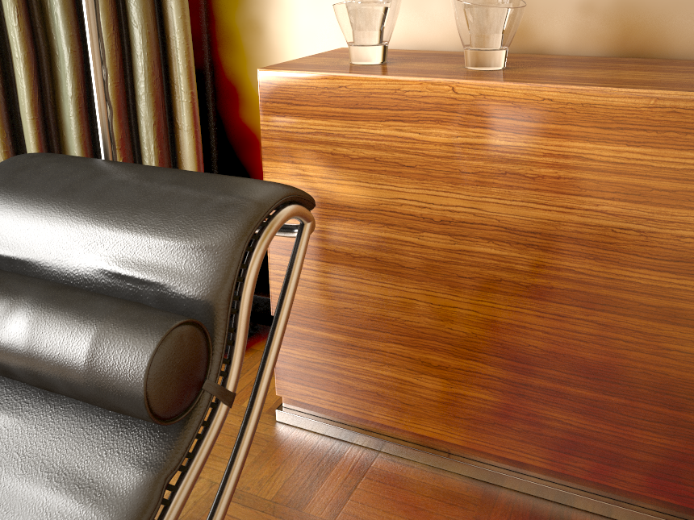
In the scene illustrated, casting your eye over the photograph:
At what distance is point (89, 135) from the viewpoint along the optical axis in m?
1.85

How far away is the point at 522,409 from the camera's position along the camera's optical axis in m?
1.53

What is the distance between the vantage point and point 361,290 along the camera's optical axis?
1596 millimetres

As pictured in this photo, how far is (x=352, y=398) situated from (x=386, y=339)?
197mm

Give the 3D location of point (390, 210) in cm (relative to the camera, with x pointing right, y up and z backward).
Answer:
(9, 10, -149)

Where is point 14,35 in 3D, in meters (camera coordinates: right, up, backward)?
(-0.82, 0.55, -1.71)

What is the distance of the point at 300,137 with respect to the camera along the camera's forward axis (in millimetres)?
1518

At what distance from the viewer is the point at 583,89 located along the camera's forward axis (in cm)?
123

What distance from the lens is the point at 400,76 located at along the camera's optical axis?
4.49 ft

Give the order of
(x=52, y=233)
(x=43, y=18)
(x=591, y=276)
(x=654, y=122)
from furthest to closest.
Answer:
(x=43, y=18) > (x=591, y=276) > (x=654, y=122) > (x=52, y=233)

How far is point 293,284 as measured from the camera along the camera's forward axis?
1097 millimetres

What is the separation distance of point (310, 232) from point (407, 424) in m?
0.72

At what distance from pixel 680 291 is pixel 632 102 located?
35 cm

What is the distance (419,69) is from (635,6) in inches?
20.8

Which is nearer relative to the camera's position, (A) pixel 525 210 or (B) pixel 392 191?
(A) pixel 525 210

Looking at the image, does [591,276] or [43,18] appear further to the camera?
[43,18]

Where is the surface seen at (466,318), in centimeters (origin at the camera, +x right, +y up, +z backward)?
(25, -12, -150)

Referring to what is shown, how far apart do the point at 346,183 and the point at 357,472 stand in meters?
0.67

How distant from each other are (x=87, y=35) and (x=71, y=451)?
778 mm

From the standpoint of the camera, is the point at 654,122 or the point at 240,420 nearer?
the point at 654,122

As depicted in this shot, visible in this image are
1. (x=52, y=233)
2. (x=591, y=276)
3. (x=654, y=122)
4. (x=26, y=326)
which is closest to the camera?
(x=26, y=326)

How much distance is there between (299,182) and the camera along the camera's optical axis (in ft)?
5.12

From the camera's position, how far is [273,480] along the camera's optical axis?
5.49ft
